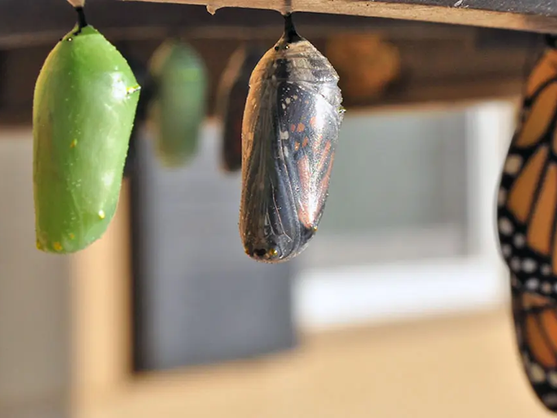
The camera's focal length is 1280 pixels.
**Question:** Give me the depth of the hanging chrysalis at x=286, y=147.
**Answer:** 15 cm

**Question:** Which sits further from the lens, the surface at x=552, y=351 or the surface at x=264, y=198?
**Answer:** the surface at x=552, y=351

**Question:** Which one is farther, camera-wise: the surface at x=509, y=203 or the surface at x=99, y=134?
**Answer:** the surface at x=509, y=203

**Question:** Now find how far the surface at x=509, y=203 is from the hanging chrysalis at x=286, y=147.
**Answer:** 5 cm

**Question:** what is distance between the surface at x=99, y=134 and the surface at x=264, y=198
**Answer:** 2 cm

